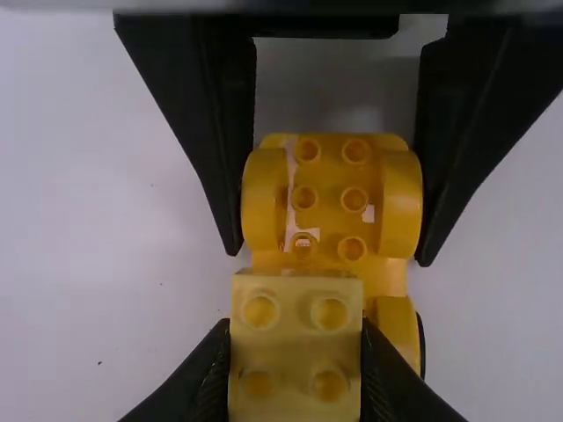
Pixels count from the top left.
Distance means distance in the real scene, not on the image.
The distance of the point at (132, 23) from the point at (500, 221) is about 13.1 cm.
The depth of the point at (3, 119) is 15.6 cm.
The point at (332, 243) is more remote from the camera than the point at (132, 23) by 4.0 cm.
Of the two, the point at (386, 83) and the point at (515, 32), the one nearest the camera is the point at (515, 32).
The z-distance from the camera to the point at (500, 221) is 12.5 cm.
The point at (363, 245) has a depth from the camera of 11.2 cm.
